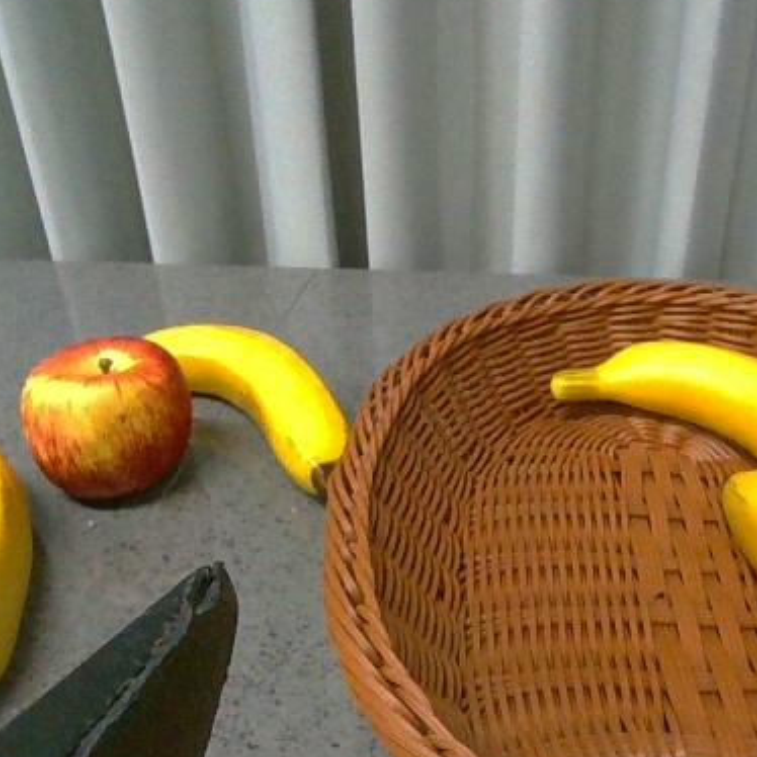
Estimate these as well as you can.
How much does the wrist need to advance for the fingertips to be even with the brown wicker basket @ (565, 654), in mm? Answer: Close to 125 millimeters.
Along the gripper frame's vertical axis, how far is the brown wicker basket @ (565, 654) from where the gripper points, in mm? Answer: Shift 150 millimeters down.
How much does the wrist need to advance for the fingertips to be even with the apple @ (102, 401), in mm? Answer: Close to 221 millimeters.
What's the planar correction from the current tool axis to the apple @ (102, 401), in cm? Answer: The gripper should go 17 centimeters left and 10 centimeters down.
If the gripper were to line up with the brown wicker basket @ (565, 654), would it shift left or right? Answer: right
